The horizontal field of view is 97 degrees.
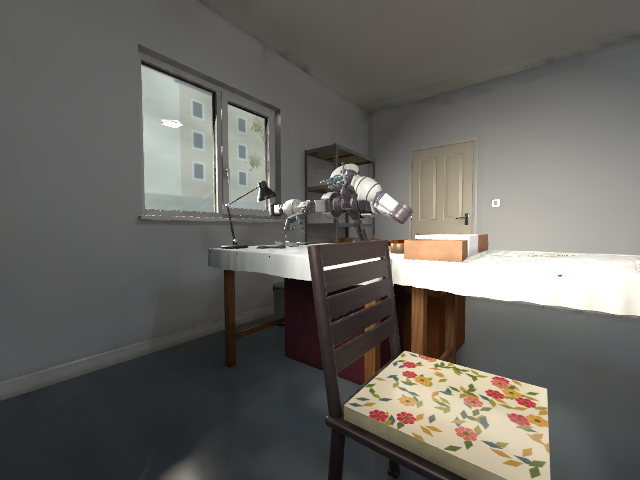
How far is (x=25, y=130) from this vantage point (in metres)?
1.520

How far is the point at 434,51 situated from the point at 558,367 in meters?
2.979

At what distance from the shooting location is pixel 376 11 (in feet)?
7.771

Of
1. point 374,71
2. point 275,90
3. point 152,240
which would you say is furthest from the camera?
point 374,71

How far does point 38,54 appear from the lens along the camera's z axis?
155.3cm

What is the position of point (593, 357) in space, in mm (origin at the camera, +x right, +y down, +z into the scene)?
(1866, 802, 1931)

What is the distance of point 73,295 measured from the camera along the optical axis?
66.58 inches

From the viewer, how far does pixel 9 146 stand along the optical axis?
1.476 m

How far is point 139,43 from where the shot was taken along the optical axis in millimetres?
1938

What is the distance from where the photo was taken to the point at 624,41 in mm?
2760

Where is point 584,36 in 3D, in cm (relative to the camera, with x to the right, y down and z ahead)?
(251.0, -193.1, 268.6)

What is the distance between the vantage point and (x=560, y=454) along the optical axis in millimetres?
1103

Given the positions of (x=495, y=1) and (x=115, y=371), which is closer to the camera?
(x=115, y=371)

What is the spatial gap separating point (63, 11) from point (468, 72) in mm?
3670

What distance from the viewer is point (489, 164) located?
349.4 cm

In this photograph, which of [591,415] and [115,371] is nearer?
[591,415]

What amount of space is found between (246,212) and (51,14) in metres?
1.723

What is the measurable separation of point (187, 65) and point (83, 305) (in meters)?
1.866

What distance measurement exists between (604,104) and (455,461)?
3944mm

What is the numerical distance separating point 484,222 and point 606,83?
173.3 centimetres

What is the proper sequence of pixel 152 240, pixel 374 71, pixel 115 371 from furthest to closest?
pixel 374 71, pixel 152 240, pixel 115 371

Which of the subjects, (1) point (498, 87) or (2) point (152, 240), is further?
(1) point (498, 87)

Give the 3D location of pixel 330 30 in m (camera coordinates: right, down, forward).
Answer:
(0.096, -1.919, 2.593)
